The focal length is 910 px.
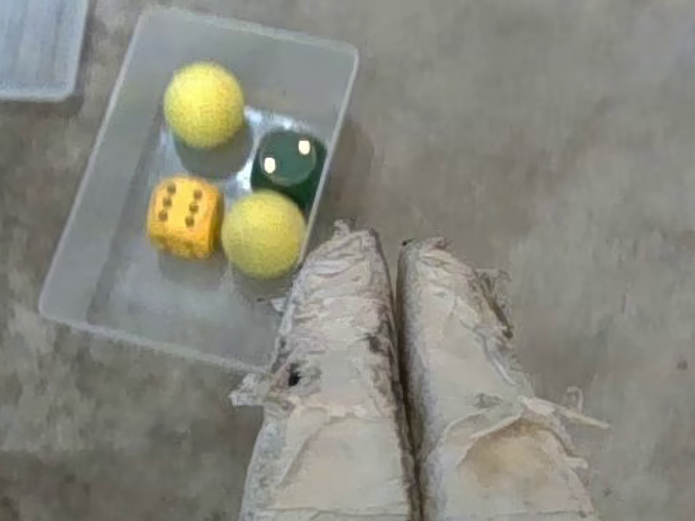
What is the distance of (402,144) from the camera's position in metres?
0.774

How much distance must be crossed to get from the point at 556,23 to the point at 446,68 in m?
0.106

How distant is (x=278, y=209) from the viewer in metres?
0.690

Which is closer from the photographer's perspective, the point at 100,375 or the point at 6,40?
the point at 100,375

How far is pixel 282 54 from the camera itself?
746 mm

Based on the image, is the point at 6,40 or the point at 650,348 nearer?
the point at 650,348

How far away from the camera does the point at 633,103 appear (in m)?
0.785

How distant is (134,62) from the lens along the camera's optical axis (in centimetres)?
79.5

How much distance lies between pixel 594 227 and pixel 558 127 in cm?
9.3

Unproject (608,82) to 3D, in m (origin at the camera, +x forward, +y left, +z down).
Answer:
(0.792, -0.220, -0.151)

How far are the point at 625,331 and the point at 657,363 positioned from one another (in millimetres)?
35

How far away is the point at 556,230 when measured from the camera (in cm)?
74.7

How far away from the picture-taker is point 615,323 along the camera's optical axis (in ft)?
2.366

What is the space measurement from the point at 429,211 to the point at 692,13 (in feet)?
0.976

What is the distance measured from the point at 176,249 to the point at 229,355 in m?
0.093

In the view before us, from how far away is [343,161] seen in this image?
0.769m

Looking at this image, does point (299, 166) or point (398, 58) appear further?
point (398, 58)

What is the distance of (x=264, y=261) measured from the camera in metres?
0.687

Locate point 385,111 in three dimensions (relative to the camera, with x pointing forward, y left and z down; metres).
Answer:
(0.784, -0.031, -0.125)

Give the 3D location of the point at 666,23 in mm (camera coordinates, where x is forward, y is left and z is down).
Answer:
(811, -274, -205)

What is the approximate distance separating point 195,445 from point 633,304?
1.189 feet
